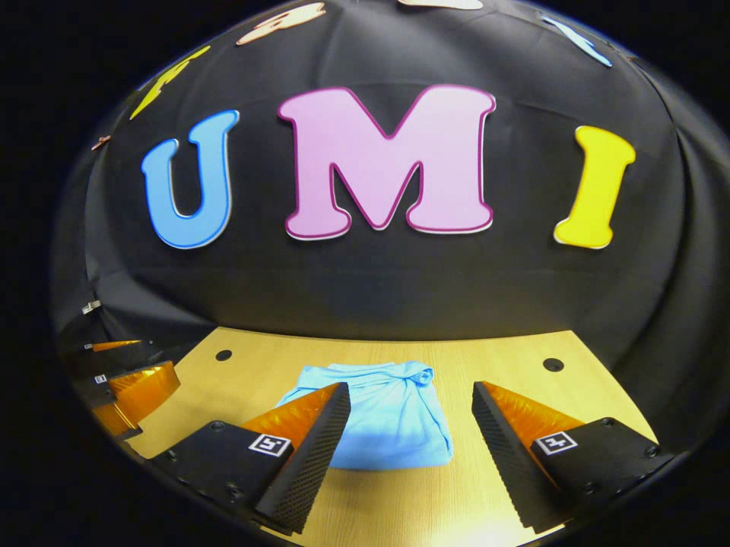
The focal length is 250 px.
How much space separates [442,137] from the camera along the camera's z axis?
0.31 meters

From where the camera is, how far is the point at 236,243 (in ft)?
1.46

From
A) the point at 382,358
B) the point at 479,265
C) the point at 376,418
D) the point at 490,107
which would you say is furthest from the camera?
the point at 382,358

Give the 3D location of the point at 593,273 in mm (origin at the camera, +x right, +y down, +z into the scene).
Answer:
(515, -4, 374)

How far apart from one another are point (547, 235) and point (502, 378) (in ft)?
1.13

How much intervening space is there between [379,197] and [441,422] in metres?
0.44

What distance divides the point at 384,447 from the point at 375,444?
1.6 centimetres

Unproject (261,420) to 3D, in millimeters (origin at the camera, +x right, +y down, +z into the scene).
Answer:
(-57, 82, 94)

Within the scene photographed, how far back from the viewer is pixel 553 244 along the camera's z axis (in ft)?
1.19

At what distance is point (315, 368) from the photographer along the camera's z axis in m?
0.51

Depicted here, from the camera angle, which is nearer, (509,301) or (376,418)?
(376,418)

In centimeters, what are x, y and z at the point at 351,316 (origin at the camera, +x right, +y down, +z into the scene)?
(-3.1, 10.8, 53.7)

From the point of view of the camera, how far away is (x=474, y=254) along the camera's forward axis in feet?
1.32

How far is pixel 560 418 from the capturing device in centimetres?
6.7

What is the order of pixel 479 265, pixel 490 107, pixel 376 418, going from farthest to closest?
pixel 479 265 > pixel 376 418 > pixel 490 107

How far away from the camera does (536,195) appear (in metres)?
0.33

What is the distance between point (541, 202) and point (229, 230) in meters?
0.59

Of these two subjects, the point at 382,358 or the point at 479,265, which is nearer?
the point at 479,265

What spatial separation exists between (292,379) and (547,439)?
1.698ft

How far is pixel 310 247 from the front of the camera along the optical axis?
43.2 centimetres

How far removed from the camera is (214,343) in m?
0.59

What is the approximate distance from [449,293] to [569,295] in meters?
0.31

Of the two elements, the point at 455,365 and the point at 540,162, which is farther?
the point at 455,365
